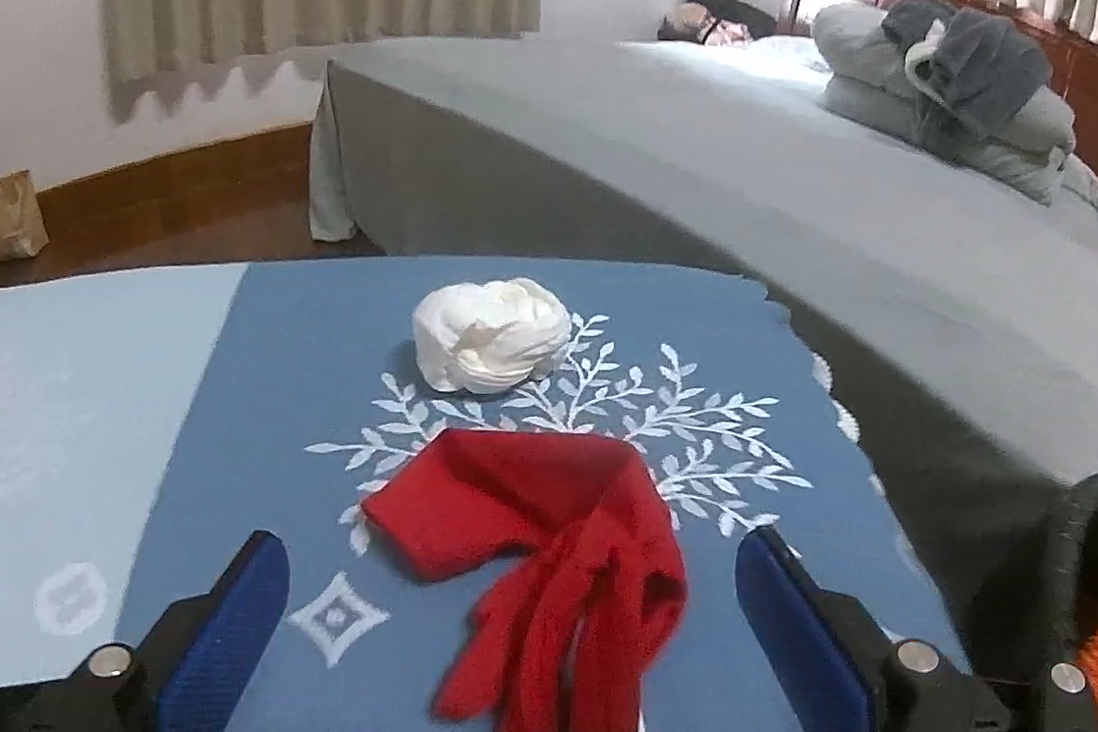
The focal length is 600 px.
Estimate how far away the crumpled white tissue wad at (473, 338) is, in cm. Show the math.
Real size: about 7.1 cm
Edges: (413, 344), (572, 330)
Size in the image = sqrt((572 - 413)^2 + (344 - 330)^2) = 160 px
Depth = focal length * real size / size in the image = 600 * 7.1 / 160 = 26.6 cm
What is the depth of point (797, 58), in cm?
186.1
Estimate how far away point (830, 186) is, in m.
0.725
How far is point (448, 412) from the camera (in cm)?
26.5
